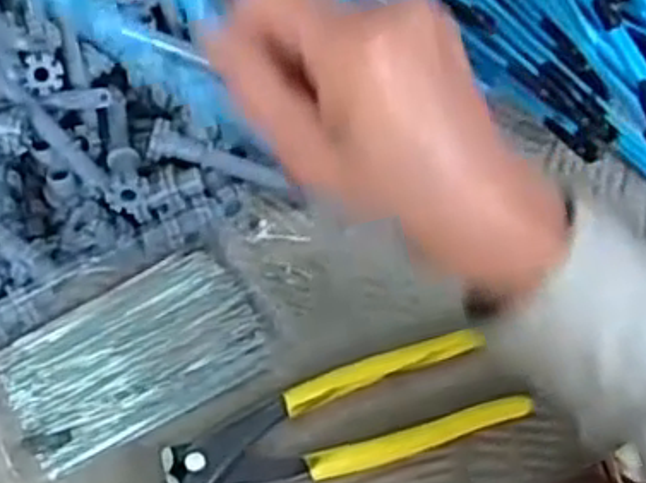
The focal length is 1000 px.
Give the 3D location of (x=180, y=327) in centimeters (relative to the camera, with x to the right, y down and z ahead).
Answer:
(-7.1, 4.3, 49.3)

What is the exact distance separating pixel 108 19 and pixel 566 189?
0.29m

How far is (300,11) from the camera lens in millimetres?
321

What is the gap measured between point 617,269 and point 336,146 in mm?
107

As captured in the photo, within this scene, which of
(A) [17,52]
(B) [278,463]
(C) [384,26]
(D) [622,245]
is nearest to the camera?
(C) [384,26]

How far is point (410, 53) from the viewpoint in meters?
0.32

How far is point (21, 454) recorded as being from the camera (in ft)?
1.50

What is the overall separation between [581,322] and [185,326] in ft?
0.72

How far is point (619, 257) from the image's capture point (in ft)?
1.13

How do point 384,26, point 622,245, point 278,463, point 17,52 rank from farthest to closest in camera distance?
point 17,52
point 278,463
point 622,245
point 384,26

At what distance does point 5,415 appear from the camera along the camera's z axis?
0.47 meters

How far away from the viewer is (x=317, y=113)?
32.5 cm

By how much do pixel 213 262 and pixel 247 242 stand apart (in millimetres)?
22

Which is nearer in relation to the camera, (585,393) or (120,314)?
(585,393)

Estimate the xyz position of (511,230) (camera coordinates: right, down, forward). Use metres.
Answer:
(0.063, -0.004, 0.334)

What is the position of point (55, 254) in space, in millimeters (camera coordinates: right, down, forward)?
(-135, 6, 498)

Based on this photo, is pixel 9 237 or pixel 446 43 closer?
pixel 446 43

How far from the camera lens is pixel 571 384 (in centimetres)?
35.8

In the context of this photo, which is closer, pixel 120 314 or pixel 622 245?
pixel 622 245

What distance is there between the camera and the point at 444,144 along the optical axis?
328 mm

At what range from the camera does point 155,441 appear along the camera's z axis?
1.532 ft

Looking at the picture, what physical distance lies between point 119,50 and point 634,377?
327mm

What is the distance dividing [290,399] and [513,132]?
0.662ft
